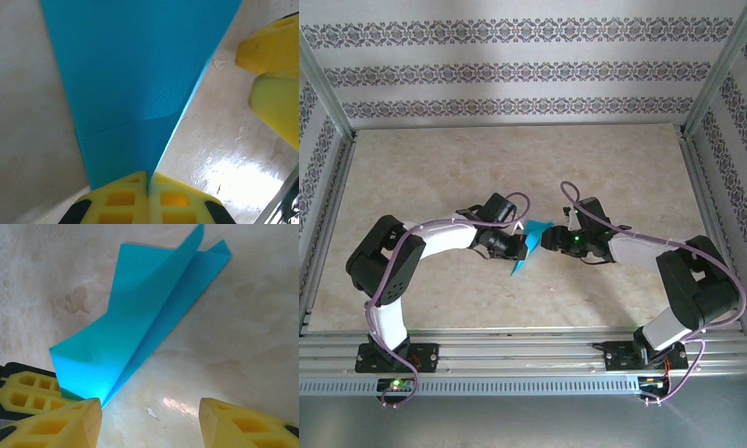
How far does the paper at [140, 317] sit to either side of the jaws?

Left: 0.006 meters

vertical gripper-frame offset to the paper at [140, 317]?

Up: 0.032 meters

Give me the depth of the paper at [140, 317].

0.120 meters

